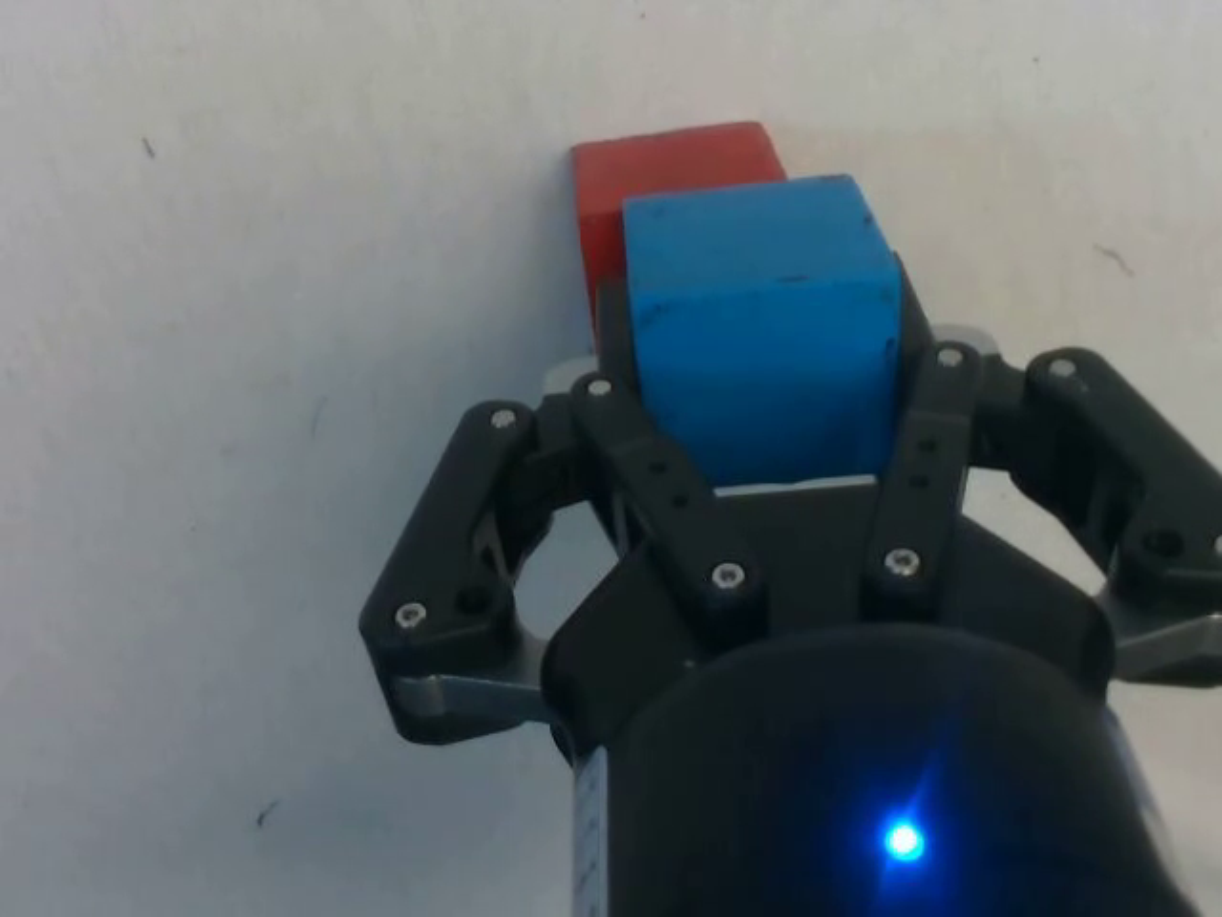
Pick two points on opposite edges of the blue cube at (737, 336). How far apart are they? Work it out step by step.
True size ≈ 4.4 cm
Endpoints: (635, 348), (903, 319)
Apparent size = √((903 − 635)² + (348 − 319)²) = 270 px
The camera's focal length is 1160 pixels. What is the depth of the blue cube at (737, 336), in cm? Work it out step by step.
Distance = focal length × true size ÷ apparent size = 1160 × 4.4 ÷ 270 = 18.9 cm
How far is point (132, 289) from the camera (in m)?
0.31
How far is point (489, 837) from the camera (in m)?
0.44
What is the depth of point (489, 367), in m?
0.33
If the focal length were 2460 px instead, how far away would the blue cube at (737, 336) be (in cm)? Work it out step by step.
Distance = focal length × true size ÷ apparent size = 2460 × 4.4 ÷ 270 = 40.1 cm
